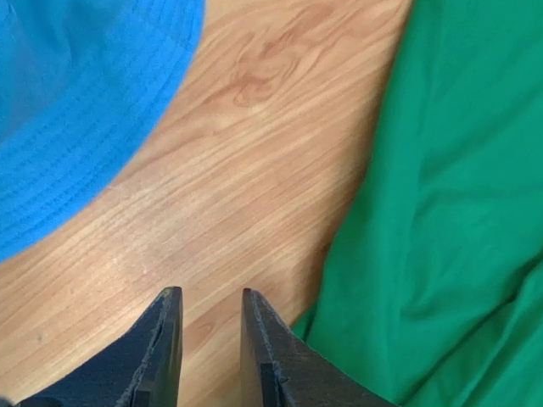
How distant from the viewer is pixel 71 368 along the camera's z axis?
9.73 inches

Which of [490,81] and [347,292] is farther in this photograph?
[490,81]

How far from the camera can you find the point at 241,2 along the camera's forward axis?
0.288 m

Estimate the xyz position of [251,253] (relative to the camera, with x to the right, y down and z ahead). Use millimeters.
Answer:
(-12, 27, 296)

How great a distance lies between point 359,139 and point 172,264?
13.4cm

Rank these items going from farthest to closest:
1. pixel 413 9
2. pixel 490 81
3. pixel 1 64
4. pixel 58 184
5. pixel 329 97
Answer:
pixel 490 81, pixel 413 9, pixel 329 97, pixel 58 184, pixel 1 64

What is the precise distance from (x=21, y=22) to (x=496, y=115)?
303mm

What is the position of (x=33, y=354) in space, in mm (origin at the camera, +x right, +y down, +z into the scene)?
(-109, 69, 238)

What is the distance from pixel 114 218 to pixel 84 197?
1.8cm

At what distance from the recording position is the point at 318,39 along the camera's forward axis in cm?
31.4

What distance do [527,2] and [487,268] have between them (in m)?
0.182

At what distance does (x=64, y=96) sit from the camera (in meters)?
0.233

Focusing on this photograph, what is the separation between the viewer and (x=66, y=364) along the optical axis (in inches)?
9.67

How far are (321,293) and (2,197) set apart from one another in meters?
0.178

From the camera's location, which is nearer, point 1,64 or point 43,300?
point 1,64

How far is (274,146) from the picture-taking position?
30.1cm

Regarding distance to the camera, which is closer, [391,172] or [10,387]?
[10,387]

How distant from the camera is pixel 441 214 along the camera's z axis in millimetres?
364

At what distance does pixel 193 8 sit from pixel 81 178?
10.0cm

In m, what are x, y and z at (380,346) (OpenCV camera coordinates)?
(0.064, 0.086, 0.334)

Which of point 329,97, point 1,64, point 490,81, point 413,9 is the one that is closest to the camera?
point 1,64

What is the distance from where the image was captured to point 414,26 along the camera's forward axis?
0.347m

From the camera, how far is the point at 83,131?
0.785 ft
